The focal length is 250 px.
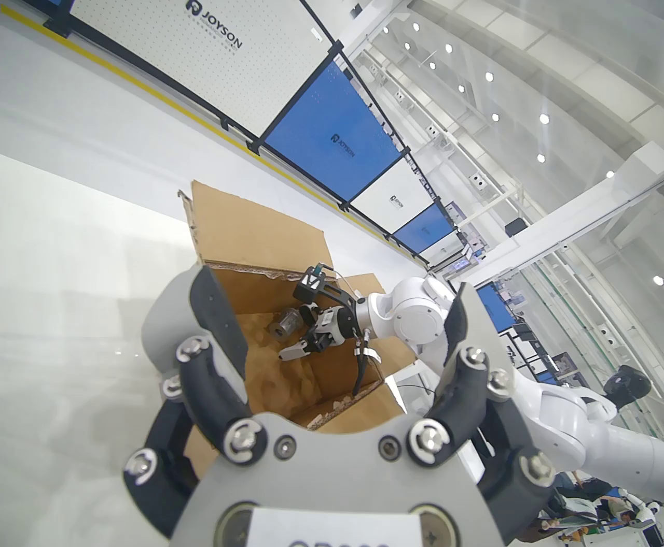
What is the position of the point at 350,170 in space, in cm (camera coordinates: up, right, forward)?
(124.2, 16.9, 295.1)

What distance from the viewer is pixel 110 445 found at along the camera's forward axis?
262 mm

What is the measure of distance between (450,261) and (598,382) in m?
4.200

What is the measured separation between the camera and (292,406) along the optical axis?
456 mm

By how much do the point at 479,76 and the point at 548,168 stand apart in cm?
251.0

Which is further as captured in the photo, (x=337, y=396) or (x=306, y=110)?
(x=306, y=110)

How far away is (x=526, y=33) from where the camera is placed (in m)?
3.906

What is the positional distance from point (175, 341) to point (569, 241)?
21.931 feet

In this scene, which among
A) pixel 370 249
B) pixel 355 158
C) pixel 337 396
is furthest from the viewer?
pixel 370 249

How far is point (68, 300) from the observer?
302 mm

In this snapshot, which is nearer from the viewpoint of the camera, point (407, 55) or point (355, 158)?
point (355, 158)

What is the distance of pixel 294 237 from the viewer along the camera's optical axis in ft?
1.592

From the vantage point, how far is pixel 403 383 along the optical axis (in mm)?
2070

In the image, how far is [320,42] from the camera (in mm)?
1795

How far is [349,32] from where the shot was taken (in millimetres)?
4269

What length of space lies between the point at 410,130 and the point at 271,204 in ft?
16.066

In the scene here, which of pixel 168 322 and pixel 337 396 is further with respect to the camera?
pixel 337 396

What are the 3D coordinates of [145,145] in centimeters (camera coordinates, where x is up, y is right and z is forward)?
(74.4, -111.5, 137.2)

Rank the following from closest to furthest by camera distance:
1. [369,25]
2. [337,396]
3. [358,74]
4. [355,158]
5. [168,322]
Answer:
[168,322] < [337,396] < [358,74] < [355,158] < [369,25]

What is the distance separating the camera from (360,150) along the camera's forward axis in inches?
108.69

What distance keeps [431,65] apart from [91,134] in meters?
6.781

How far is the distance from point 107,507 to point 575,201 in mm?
6790

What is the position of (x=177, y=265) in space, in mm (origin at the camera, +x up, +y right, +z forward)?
(14, -298, 452)
